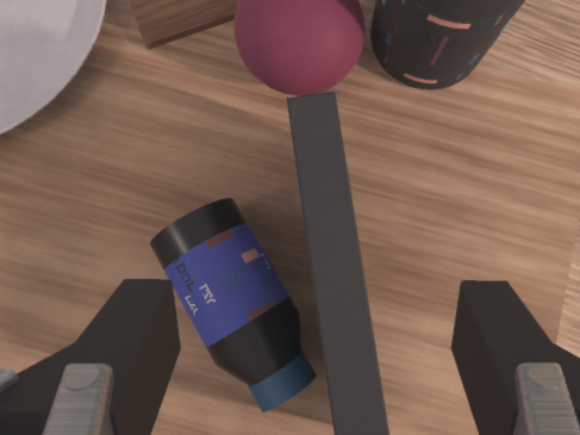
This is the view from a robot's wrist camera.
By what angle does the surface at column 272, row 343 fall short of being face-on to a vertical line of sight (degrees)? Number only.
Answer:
34
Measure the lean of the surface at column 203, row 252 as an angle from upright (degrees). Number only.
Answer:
87
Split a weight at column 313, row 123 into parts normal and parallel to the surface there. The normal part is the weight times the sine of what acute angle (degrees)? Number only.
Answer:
90
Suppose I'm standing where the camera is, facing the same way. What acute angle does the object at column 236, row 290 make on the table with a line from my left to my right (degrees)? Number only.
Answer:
59
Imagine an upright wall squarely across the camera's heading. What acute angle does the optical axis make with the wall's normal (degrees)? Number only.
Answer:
83
